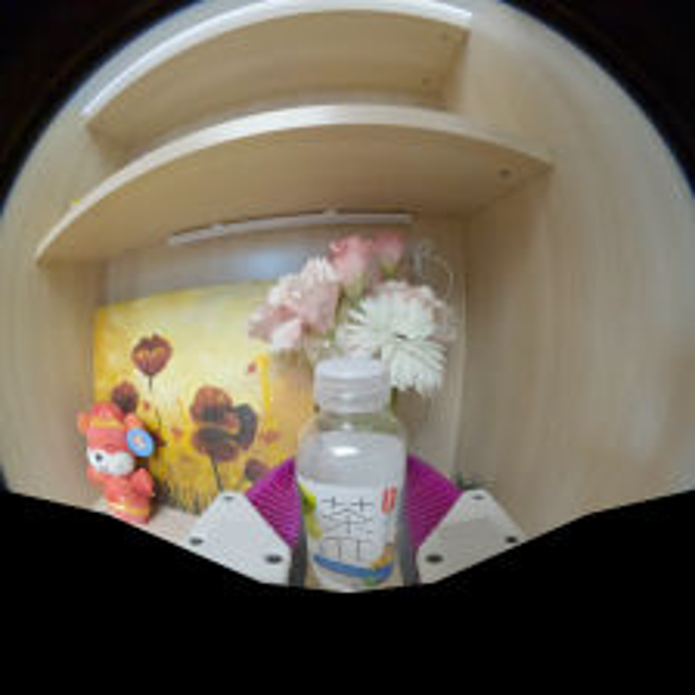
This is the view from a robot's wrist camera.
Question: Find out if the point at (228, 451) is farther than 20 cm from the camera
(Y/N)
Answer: Y

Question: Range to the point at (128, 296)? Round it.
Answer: 41 cm

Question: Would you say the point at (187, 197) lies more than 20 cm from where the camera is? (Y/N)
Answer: Y

